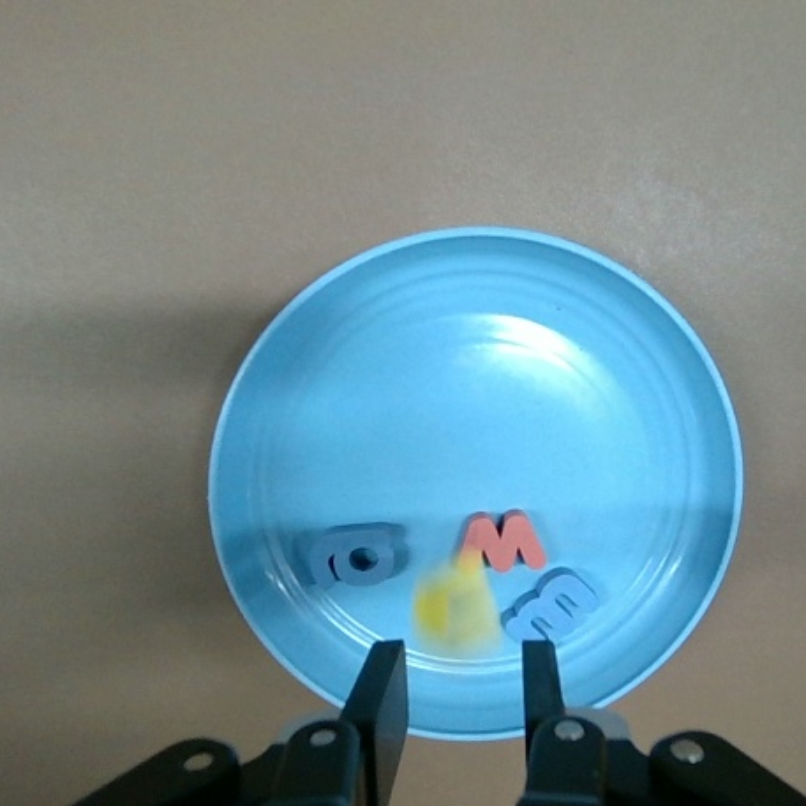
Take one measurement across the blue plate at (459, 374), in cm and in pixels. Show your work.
True size ~ 19.7 cm
Edges: (222, 568), (725, 394)
Size in pixels = sqrt((725 - 222)**2 + (568 - 394)**2) = 532 px
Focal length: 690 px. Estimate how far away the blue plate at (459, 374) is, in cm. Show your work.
Depth = focal length * true size / size in pixels = 690 * 19.7 / 532 = 25.6 cm
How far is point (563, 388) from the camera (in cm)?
26.8
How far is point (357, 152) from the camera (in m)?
0.25
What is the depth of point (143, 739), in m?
0.29
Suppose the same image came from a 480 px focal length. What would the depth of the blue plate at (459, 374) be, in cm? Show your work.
Depth = focal length * true size / size in pixels = 480 * 19.7 / 532 = 17.8 cm
